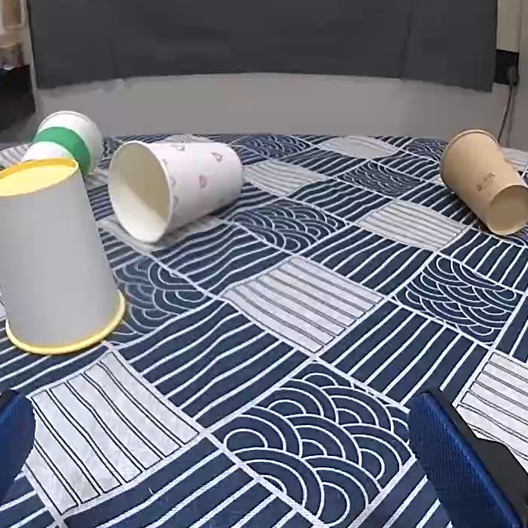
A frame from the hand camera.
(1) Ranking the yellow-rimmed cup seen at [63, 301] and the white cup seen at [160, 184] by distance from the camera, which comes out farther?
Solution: white cup
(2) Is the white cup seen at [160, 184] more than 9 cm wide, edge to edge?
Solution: no
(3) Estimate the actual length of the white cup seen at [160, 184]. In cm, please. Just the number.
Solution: 10.6
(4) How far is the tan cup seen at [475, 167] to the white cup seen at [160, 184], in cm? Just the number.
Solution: 26.6
